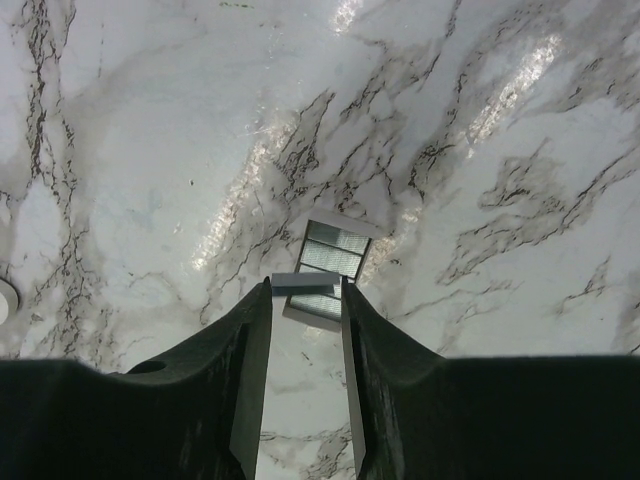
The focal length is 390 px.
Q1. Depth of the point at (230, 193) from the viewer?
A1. Approx. 0.180 m.

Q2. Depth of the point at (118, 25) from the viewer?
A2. Approx. 0.156 m.

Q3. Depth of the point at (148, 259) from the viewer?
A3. Approx. 0.199 m.

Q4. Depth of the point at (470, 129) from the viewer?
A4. Approx. 0.158 m.

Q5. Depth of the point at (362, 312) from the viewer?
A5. Approx. 0.113 m.

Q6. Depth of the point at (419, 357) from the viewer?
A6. Approx. 0.080 m.

